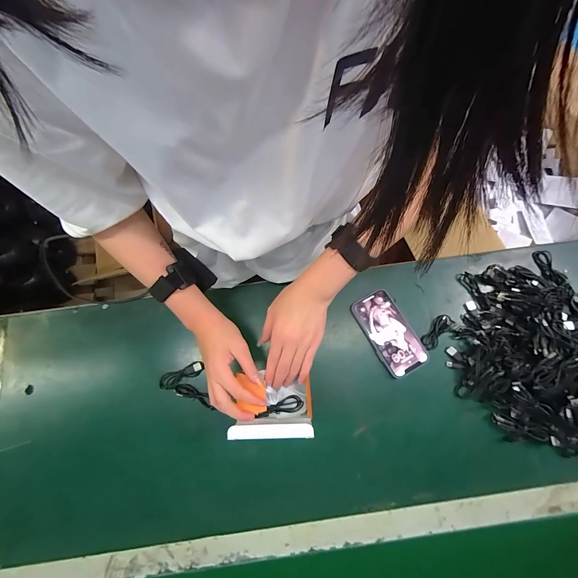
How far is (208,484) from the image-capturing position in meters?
0.477

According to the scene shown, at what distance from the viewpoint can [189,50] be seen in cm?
17.1

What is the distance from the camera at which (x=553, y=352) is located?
0.438 meters

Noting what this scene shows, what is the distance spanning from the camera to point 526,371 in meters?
0.448

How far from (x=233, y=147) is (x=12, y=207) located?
3.952ft

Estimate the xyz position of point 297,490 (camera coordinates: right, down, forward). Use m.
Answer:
(0.014, 0.333, 0.463)

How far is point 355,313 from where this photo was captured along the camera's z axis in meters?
0.506

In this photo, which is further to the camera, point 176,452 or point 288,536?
point 176,452

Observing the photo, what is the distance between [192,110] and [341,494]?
1.773ft

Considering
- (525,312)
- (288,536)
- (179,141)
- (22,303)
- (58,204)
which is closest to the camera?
(179,141)

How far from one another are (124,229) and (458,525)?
638mm

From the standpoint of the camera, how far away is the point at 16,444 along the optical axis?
47.0 centimetres

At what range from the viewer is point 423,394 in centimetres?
49.4

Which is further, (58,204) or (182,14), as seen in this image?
(58,204)

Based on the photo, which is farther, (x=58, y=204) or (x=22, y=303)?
(x=22, y=303)

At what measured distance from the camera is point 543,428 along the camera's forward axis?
1.432 feet

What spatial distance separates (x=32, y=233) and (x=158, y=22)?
122.7 cm

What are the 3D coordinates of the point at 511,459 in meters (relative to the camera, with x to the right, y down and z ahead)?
(0.358, 0.274, 0.451)

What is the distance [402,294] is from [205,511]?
0.498 metres

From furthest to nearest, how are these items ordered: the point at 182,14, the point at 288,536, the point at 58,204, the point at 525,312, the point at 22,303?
the point at 22,303, the point at 525,312, the point at 288,536, the point at 58,204, the point at 182,14

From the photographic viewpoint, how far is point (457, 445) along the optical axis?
0.462m

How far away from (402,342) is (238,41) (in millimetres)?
462

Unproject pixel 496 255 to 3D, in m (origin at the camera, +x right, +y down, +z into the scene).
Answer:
(0.392, -0.063, 0.531)
